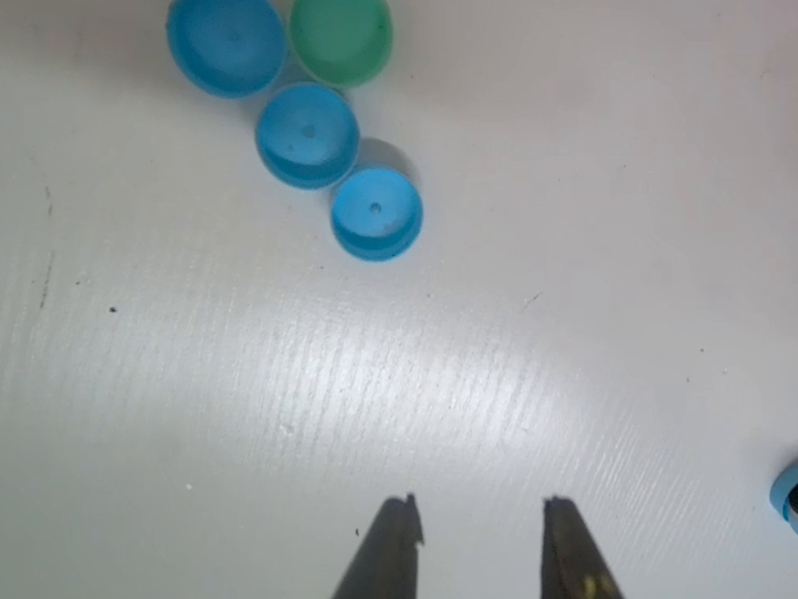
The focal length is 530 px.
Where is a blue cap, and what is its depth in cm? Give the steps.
Pixel: (224, 29)
Edges: (171, 51), (282, 23)
Apparent size = sqrt((282 - 171)**2 + (51 - 23)**2) = 114 px
Real size ~ 2.6 cm
Depth = focal length * real size / apparent size = 530 * 2.6 / 114 = 12.1 cm
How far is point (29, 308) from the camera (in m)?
0.138
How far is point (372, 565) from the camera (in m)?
0.076
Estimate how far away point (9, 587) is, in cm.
15.7
